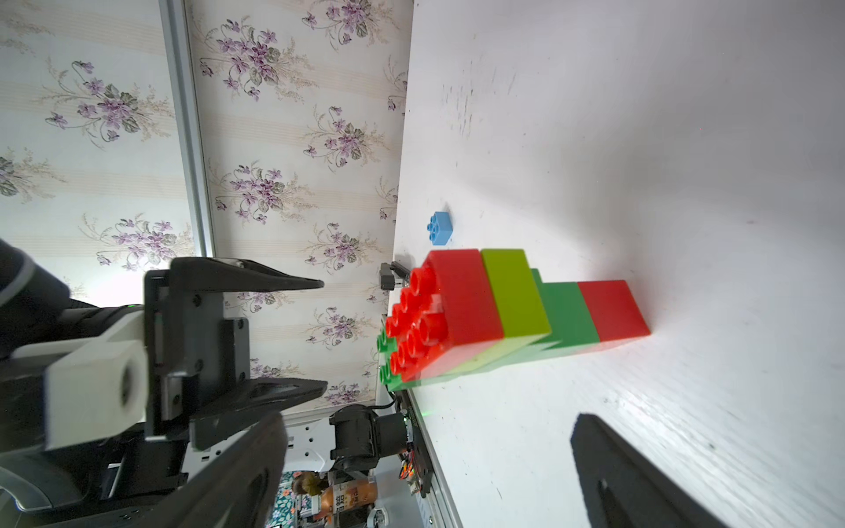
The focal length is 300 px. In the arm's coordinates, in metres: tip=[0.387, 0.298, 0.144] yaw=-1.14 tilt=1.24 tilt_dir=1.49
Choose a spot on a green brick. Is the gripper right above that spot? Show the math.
Green brick: at (517, 299)
Where the gripper would land: (693, 376)
Offset right in the image ≈ 0.000 m
Offset up in the image ≈ 0.038 m
Image right, in the arm's axes = (cos(yaw), sin(yaw)) = (cos(-1.14), sin(-1.14)) = (0.418, -0.909)
Image up, in the arm's axes = (-sin(yaw), cos(yaw)) = (0.909, 0.418)
Move = offset right · image right + offset up · image up = 0.000 · (0.418, -0.909) + 0.038 · (0.909, 0.418) = (0.035, 0.016) m
Goal = tip + move = (0.387, 0.298) + (0.035, 0.016) = (0.422, 0.314) m
Length of the move = √(0.035² + 0.016²) = 0.038 m
Lined up (within 0.02 m)? 0.038 ≥ 0.02, so no
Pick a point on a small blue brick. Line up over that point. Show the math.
Small blue brick: at (438, 228)
Where the gripper would land: (693, 376)
Offset right in the image ≈ -0.271 m
Offset up in the image ≈ 0.099 m
Image right, in the arm's axes = (cos(yaw), sin(yaw)) = (cos(-1.14), sin(-1.14)) = (0.418, -0.909)
Image up, in the arm's axes = (-sin(yaw), cos(yaw)) = (0.909, 0.418)
Move = offset right · image right + offset up · image up = -0.271 · (0.418, -0.909) + 0.099 · (0.909, 0.418) = (-0.023, 0.288) m
Goal = tip + move = (0.387, 0.298) + (-0.023, 0.288) = (0.364, 0.586) m
Length of the move = √((-0.023)² + 0.288²) = 0.289 m
Lined up to begin with (within 0.02 m)? 0.289 ≥ 0.02, so no
